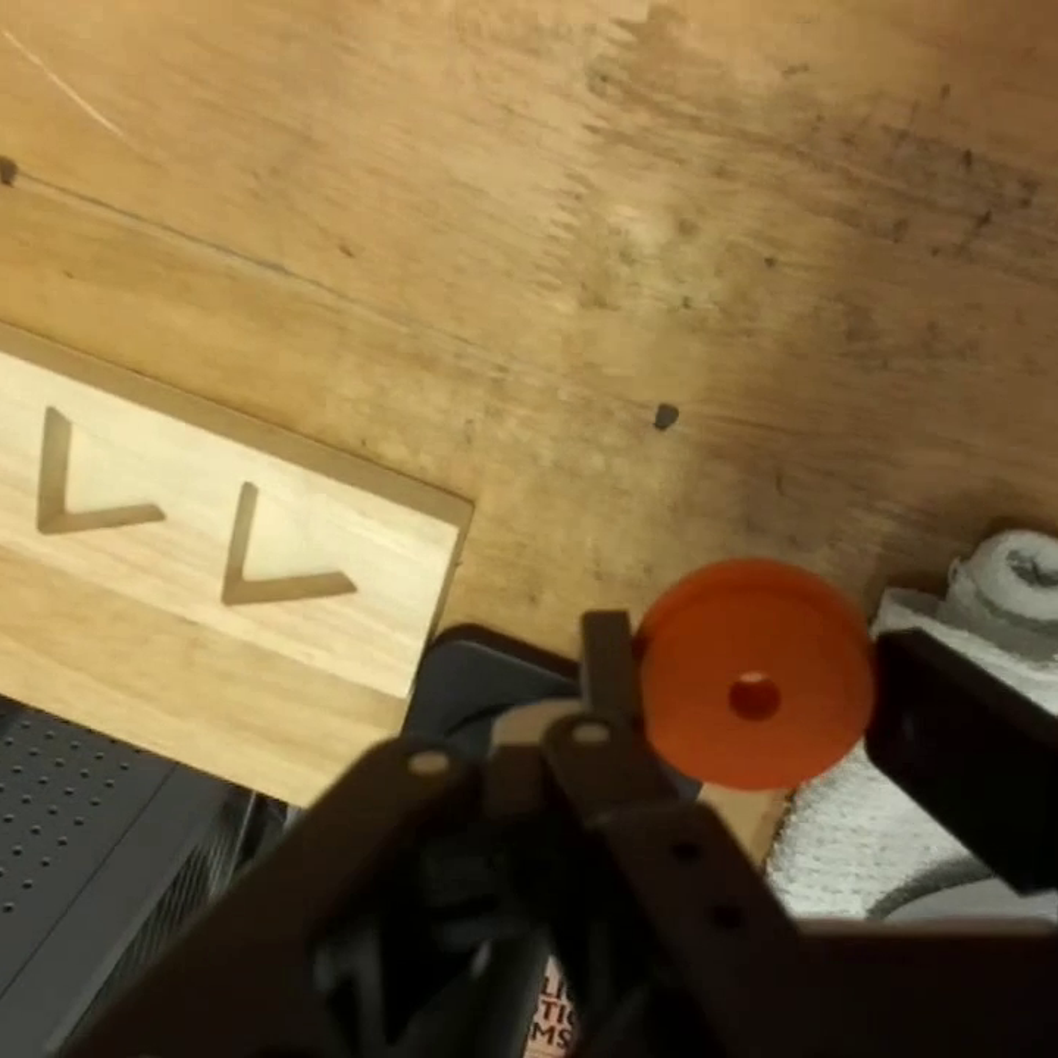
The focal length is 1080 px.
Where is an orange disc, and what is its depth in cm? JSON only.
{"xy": [753, 625], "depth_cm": 15.3}
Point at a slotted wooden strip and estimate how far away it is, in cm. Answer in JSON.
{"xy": [0, 428], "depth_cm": 25.1}
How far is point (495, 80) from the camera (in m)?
0.208
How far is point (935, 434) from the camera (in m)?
0.224
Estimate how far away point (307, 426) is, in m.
0.250
